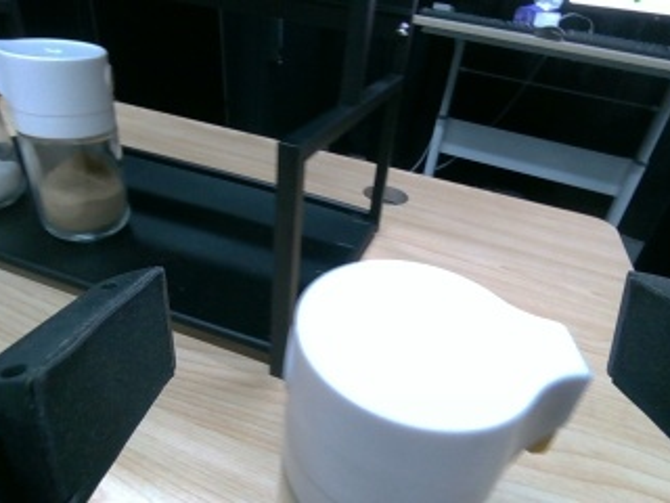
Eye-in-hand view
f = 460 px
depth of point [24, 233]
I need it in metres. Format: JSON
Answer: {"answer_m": 0.33}
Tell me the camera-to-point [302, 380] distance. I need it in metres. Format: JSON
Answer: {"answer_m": 0.10}
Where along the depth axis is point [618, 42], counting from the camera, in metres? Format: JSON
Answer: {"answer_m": 1.42}
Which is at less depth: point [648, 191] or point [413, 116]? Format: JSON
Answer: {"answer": "point [648, 191]"}
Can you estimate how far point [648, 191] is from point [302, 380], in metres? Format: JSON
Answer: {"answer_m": 2.04}
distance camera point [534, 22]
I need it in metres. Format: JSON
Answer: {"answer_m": 1.50}
